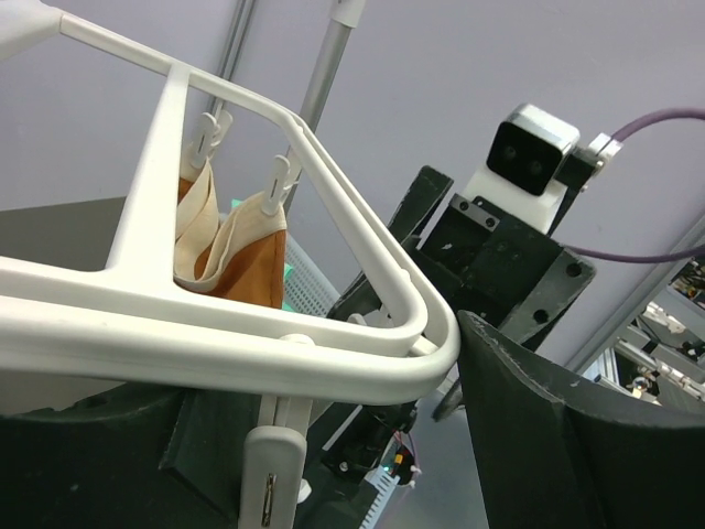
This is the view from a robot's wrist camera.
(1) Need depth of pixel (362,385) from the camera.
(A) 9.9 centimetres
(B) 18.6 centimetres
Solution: (A) 9.9 centimetres
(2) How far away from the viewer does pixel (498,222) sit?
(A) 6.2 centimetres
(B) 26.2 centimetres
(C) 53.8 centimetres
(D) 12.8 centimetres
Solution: (B) 26.2 centimetres
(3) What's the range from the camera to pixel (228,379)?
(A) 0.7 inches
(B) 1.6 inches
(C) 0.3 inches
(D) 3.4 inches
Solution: (D) 3.4 inches
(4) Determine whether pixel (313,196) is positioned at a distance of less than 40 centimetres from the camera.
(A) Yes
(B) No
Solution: (B) No
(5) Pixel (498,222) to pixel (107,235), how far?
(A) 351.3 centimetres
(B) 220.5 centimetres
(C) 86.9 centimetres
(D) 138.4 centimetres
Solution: (C) 86.9 centimetres
